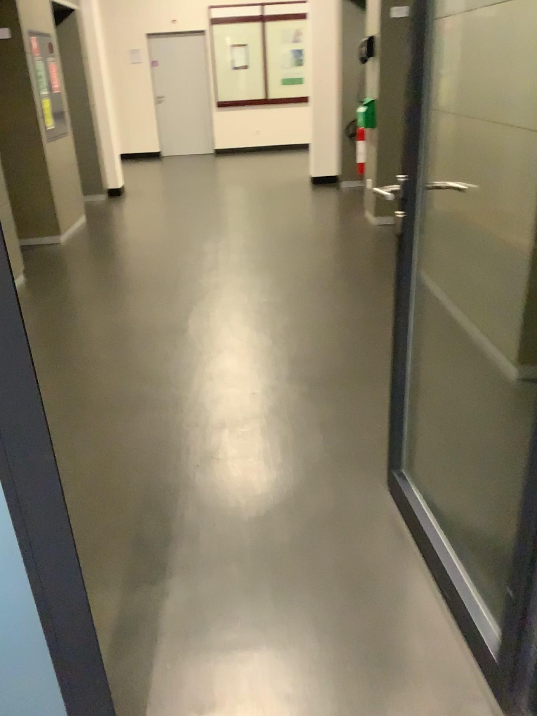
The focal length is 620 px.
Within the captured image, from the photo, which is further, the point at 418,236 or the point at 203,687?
the point at 418,236

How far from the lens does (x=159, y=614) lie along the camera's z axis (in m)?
1.74

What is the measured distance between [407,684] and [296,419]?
4.31ft

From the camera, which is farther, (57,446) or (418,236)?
(57,446)

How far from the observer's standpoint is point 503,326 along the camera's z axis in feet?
9.78

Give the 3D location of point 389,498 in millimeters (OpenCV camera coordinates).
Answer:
(418, 485, 2142)

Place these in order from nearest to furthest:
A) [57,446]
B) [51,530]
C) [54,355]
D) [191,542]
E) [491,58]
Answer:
[51,530] < [191,542] < [57,446] < [491,58] < [54,355]

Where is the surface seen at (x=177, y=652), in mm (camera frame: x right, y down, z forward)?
(-239, 772, 1627)

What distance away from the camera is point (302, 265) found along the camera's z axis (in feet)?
15.6

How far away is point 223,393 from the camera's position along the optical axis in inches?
116

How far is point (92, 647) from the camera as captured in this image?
3.72 feet

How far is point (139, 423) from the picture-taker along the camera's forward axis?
2734 millimetres

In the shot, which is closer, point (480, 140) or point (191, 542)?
point (191, 542)

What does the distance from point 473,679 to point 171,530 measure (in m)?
1.01

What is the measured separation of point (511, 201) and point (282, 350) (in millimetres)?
1346

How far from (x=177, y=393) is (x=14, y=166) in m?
2.77

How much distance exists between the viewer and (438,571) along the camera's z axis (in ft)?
5.77

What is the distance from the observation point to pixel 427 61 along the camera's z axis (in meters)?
1.59

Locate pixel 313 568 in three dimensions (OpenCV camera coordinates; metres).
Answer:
(0.14, 0.64, 1.88)

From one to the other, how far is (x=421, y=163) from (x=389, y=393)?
73 cm

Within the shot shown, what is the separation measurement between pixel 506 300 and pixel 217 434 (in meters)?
1.51

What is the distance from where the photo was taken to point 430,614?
5.58 ft

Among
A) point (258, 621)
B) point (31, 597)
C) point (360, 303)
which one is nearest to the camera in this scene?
point (31, 597)
